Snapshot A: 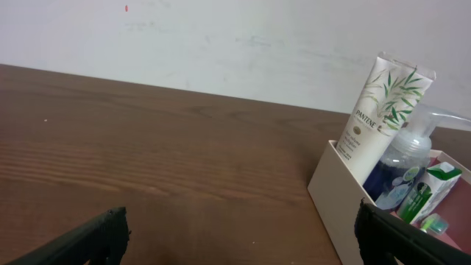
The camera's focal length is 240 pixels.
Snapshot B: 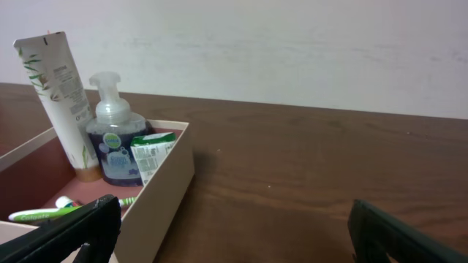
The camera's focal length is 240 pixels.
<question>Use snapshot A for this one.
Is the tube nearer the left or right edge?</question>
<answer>Right.</answer>
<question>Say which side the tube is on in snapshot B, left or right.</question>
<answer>Left.</answer>
